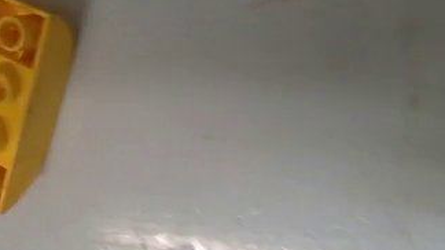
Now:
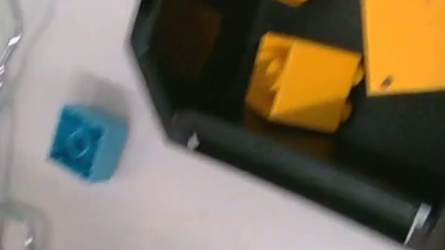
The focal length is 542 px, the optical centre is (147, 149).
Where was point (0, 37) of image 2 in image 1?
out of view
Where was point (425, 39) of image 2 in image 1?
out of view
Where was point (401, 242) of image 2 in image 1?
out of view
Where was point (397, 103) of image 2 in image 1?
out of view
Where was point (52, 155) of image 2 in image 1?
out of view
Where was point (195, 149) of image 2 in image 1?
out of view
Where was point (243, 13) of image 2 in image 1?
out of view
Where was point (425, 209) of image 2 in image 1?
out of view
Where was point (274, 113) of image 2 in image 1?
out of view
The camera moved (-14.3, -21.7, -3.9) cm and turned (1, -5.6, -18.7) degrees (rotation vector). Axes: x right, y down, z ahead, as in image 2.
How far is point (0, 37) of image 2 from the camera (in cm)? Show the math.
Match in image 1: out of view, so can't triangulate
Depth by eye ≈ 33.5 cm
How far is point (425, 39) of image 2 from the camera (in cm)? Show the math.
Match in image 1: out of view, so can't triangulate
Depth by eye ≈ 17.8 cm
